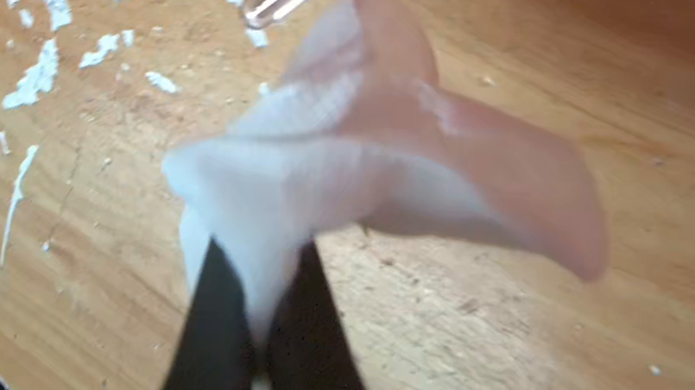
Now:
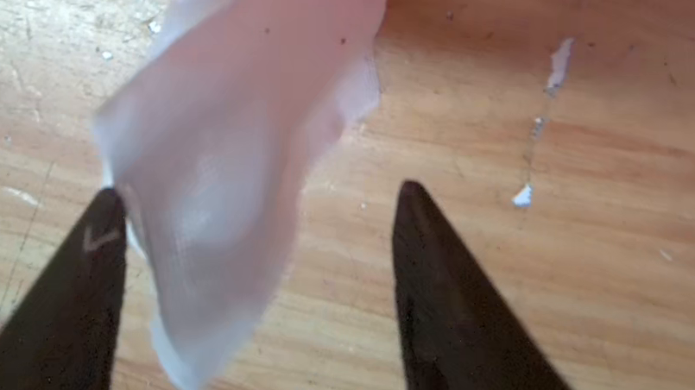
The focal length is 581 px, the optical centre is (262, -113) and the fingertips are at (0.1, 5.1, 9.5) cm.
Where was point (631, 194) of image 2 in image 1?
out of view
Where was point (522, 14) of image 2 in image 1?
out of view
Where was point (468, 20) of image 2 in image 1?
[675, 169]
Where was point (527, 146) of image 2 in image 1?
out of view
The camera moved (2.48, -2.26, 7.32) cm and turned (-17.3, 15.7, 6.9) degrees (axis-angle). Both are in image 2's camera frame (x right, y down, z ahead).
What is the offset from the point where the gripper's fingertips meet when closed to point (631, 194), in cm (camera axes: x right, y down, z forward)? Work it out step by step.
In image 1: out of view, so can't triangulate
Estimated depth ≈ 14.1 cm
Right of the camera ≈ 9.0 cm
Down from the camera ≈ 7.0 cm
From the fingertips = (right, down, depth) − fingertips = (9.0, 7.0, 14.1) − (0.1, 5.1, 9.5) = (8.9, 1.9, 4.6) cm
Would the fingertips close on that exact spot? no
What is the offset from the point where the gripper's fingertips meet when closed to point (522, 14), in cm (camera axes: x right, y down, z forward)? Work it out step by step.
In image 1: out of view, so can't triangulate
Estimated depth ≈ 13.7 cm
Right of the camera ≈ 6.1 cm
Down from the camera ≈ 2.8 cm
From the fingertips = (right, down, depth) − fingertips = (6.1, 2.8, 13.7) − (0.1, 5.1, 9.5) = (6.0, -2.3, 4.2) cm
Would the fingertips close on that exact spot? no
